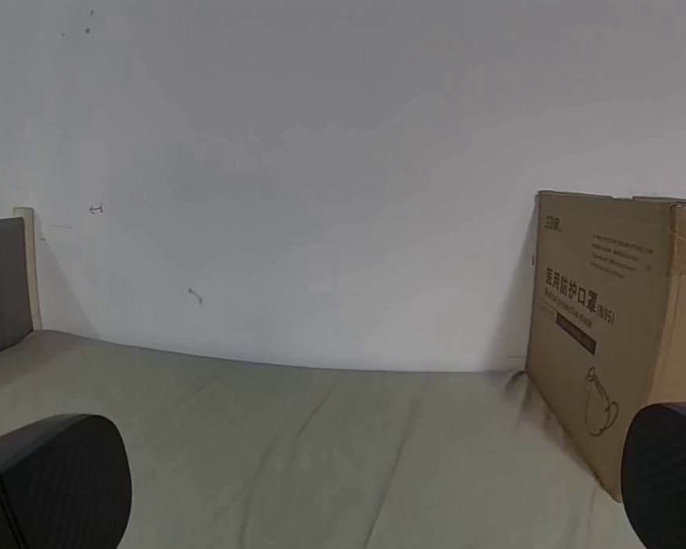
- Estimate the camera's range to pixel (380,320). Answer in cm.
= 119.9
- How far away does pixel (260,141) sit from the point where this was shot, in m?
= 1.129
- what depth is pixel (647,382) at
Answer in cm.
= 57.0
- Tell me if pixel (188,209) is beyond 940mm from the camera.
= yes
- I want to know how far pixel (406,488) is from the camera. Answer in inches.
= 27.6
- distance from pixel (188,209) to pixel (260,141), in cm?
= 27.6
